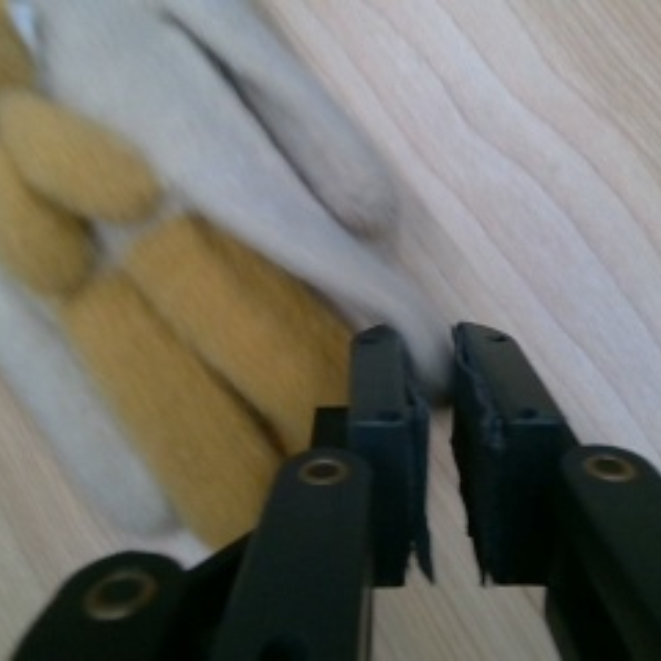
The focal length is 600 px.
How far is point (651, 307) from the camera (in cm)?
14.7
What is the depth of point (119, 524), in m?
0.10
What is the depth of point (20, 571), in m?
0.13
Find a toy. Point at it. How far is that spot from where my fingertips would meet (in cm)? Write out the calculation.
Where the fingertips would meet: pixel (423, 365), depth ≈ 11.2 cm
Toy: pixel (161, 285), depth ≈ 9.5 cm
Ahead = object depth - fingertip depth = 9.5 - 11.2 = -1.7 cm
Right of the fingertips ≈ -4.3 cm
Down from the fingertips ≈ -1.4 cm
Total distance = sqrt(ahead^2 + right^2 + down^2) = sqrt((-1.7)^2 + (-4.3)^2 + (-1.4)^2) = 4.8 cm
